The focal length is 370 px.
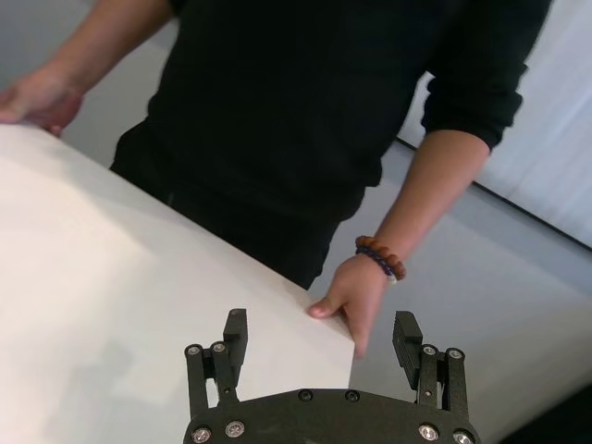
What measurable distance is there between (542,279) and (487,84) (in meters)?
0.997

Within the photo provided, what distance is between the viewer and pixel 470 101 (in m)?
0.482

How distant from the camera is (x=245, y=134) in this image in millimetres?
475

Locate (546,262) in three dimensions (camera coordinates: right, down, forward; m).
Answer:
(0.821, 0.125, 1.185)

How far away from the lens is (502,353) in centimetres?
128.8

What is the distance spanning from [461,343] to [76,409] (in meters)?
1.360

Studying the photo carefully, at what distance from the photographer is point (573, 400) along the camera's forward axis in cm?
124.0

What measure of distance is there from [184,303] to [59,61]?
45.3 cm

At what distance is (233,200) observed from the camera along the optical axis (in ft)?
1.713

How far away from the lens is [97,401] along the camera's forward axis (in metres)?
0.232

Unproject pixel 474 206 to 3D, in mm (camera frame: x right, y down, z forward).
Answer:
(594, -58, 1205)

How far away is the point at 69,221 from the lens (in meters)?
0.380

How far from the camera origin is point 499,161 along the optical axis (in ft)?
3.726

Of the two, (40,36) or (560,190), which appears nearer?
(560,190)

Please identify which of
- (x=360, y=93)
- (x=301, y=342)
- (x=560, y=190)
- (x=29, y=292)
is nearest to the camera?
(x=29, y=292)

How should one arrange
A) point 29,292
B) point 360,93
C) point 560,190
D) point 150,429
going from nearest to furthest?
point 150,429, point 29,292, point 360,93, point 560,190

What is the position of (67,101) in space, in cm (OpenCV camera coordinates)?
(-35.8, -19.3, 56.7)

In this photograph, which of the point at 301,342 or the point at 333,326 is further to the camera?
the point at 333,326

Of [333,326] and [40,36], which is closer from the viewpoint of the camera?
[333,326]

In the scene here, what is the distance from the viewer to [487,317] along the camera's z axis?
127.2 centimetres

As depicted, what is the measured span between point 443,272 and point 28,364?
1254 millimetres

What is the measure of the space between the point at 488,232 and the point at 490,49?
90.0 cm

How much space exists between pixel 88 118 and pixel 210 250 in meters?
1.377
